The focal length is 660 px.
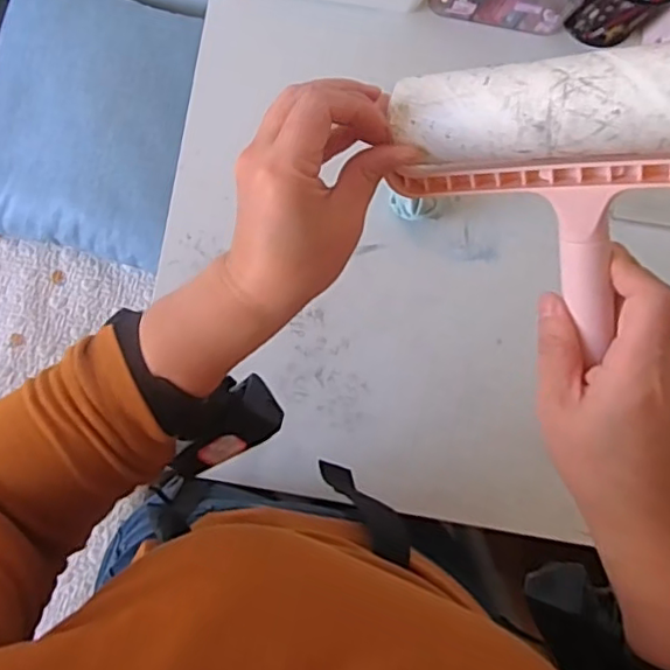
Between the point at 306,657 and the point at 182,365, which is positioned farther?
the point at 182,365

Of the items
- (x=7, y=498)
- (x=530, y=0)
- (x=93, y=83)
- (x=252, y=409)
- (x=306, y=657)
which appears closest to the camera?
(x=306, y=657)

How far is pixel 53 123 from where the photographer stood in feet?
2.569

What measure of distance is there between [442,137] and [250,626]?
0.225 metres

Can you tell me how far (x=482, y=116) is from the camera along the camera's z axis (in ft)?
0.991

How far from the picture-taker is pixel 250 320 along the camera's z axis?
33.2cm

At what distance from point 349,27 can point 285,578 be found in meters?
0.628

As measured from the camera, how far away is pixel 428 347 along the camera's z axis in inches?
27.65

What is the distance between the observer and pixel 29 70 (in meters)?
0.787

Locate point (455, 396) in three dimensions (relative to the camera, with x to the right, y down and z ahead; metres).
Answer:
(0.113, 0.052, 0.700)

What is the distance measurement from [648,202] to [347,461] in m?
0.450

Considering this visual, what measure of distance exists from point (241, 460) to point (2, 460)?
0.349m

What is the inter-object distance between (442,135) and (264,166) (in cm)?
8.8

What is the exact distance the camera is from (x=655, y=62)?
10.77 inches

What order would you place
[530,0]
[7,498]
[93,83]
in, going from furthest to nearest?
[93,83] → [530,0] → [7,498]

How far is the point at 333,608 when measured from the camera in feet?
0.997

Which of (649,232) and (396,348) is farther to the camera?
(649,232)

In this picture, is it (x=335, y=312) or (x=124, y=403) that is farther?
(x=335, y=312)

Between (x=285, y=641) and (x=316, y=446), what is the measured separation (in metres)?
0.406

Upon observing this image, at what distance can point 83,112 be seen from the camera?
77.7 centimetres

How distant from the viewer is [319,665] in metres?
0.277

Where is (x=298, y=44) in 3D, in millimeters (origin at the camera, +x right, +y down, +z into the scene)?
(-43, -348, 742)

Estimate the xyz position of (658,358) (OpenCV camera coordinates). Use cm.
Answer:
(13.5, 0.6, 31.5)
